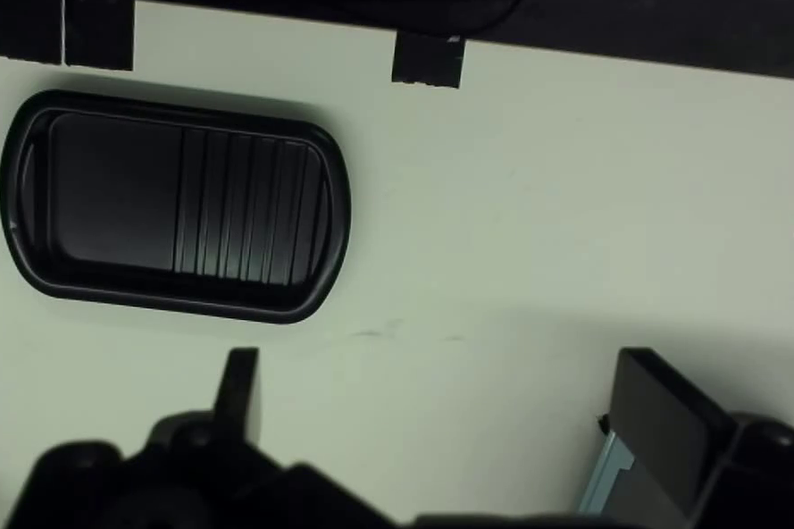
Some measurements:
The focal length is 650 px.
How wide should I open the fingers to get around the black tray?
0.153 meters

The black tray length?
0.259 meters

